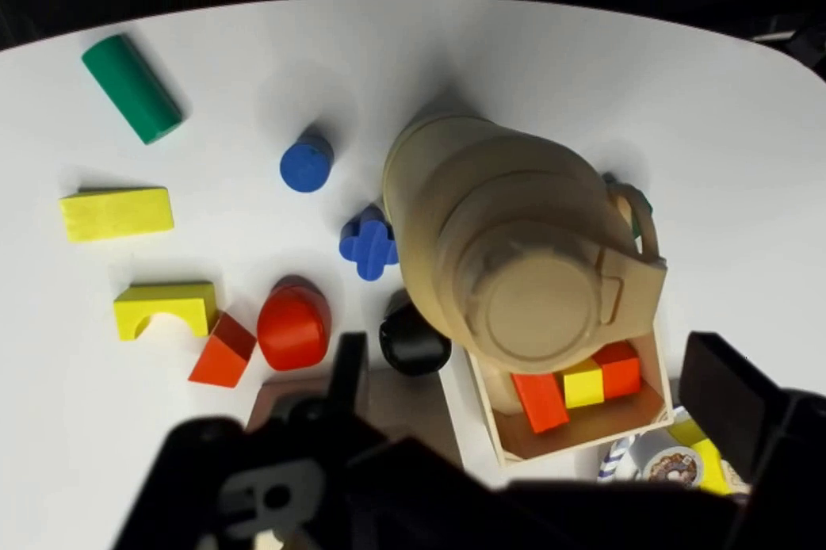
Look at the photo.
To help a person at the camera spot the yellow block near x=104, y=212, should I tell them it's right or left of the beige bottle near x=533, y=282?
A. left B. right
A. left
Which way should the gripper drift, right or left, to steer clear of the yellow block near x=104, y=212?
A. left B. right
B. right
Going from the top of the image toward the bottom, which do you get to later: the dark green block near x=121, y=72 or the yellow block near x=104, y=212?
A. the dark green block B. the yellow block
B. the yellow block
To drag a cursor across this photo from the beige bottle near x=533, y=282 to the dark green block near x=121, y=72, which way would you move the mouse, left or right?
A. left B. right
A. left
